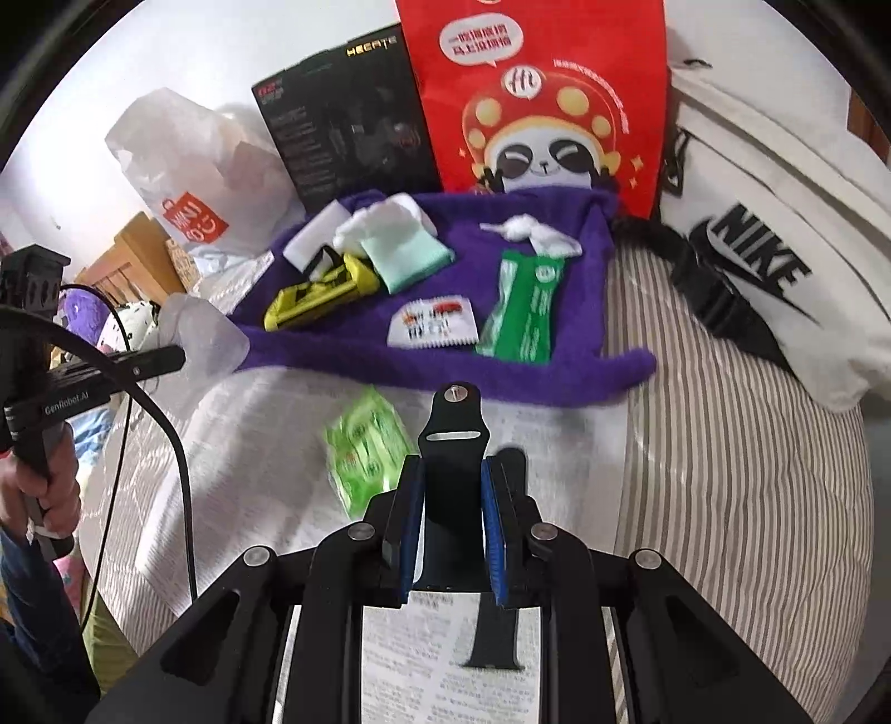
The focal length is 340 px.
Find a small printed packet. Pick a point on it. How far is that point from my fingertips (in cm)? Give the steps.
Where the fingertips would meet: at (455, 473), depth ≈ 12.9 cm
Small printed packet: at (444, 320), depth ≈ 25.2 cm
Ahead = object depth − fingertip depth = 25.2 − 12.9 = 12.3 cm
Right of the fingertips ≈ -0.7 cm
Down from the fingertips ≈ -7.9 cm
Total distance = √(ahead² + right² + down²) = √(12.3² + (-0.7)² + (-7.9)²) = 14.6 cm
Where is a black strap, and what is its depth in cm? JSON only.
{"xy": [725, 312], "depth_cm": 20.4}
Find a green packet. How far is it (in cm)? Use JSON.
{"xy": [369, 446], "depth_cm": 20.1}
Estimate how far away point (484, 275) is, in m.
0.29
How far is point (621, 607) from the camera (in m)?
0.06
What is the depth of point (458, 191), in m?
0.34
